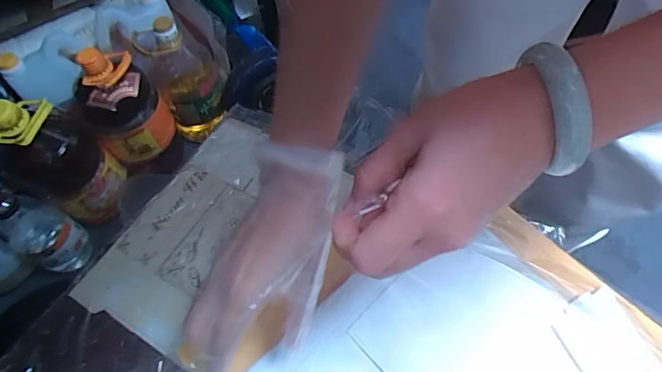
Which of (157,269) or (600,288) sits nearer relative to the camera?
(600,288)

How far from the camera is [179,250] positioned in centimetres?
48.3

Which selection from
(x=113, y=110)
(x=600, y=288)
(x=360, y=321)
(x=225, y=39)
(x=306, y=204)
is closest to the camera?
(x=306, y=204)

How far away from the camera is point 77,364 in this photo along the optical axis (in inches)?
17.10

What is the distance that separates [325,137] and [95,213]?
1.053 metres

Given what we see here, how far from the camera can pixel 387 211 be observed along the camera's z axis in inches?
7.83

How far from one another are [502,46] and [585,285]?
259mm

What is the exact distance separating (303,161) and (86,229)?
3.486ft

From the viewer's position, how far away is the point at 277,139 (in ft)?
0.991

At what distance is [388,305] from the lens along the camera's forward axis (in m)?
0.389

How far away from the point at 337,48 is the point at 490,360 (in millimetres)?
293

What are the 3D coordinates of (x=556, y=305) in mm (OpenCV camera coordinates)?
(207, 110, 416)

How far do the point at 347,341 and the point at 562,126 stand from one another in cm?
25.1

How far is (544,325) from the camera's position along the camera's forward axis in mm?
409

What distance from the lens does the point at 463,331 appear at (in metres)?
0.395

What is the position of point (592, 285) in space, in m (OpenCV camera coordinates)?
(0.245, 0.093, 0.426)

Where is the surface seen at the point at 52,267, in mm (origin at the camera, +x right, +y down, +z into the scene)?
(-708, 206, 1117)

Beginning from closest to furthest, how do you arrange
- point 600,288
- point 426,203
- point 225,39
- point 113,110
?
point 426,203, point 600,288, point 113,110, point 225,39

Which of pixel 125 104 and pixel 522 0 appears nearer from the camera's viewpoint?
pixel 522 0

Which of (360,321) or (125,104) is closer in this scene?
(360,321)

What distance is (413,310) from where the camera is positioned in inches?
15.44

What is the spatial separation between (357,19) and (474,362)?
0.299 m

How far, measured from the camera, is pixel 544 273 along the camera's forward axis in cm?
42.2
